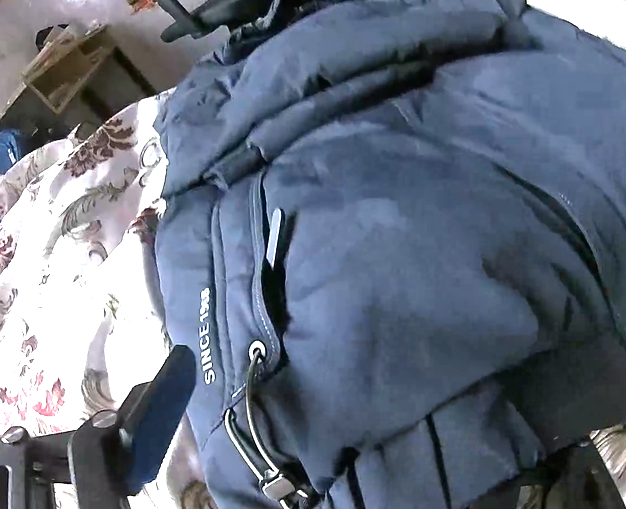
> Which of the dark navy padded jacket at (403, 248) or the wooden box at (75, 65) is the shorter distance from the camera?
the dark navy padded jacket
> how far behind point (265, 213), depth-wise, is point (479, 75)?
about 3.3 cm
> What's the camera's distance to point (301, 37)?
about 27.0 cm
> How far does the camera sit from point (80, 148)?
about 42.4 cm
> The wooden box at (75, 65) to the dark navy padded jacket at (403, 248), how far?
about 135.5 cm
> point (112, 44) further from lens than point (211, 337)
yes
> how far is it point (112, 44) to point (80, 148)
about 143.1 cm
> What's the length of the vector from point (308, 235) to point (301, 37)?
about 20.8 cm
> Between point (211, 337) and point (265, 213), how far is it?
about 8.2 cm
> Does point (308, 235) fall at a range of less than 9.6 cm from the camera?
no
